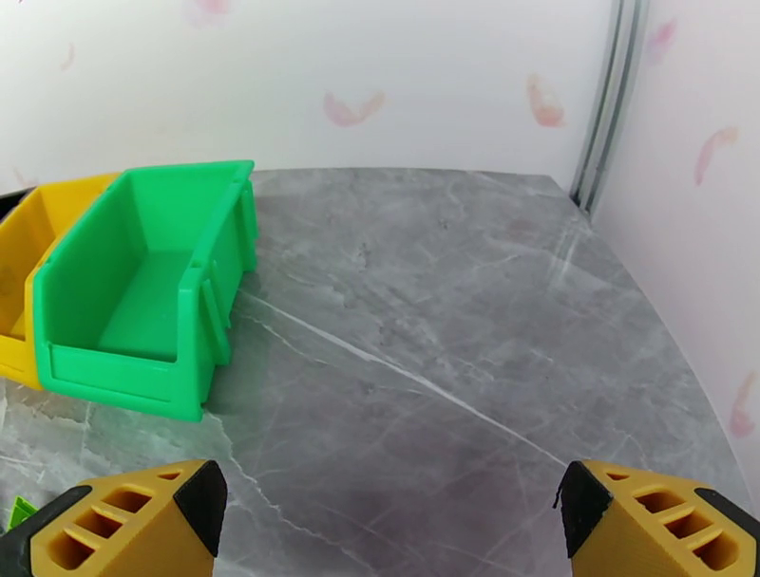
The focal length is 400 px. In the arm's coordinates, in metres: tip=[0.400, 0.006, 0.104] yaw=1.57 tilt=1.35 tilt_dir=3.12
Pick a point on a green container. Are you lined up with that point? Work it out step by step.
Green container: at (124, 376)
Going straight down, the gripper lands at: (380, 558)
Offset right in the image ≈ -0.136 m
Offset up in the image ≈ 0.063 m
Image right, in the arm's axes = (cos(yaw), sin(yaw)) = (cos(1.57), sin(1.57)) = (0.001, 1.000)
Image up, in the arm's axes = (-sin(yaw), cos(yaw)) = (-1.000, 0.001)
Move = offset right · image right + offset up · image up = -0.136 · (0.001, 1.000) + 0.063 · (-1.000, 0.001) = (-0.063, -0.136) m
Goal = tip + move = (0.400, 0.006) + (-0.063, -0.136) = (0.337, -0.130) m
Length of the move = √((-0.063)² + (-0.136)²) = 0.150 m
Lined up (within 0.02 m)? 0.150 ≥ 0.02, so no
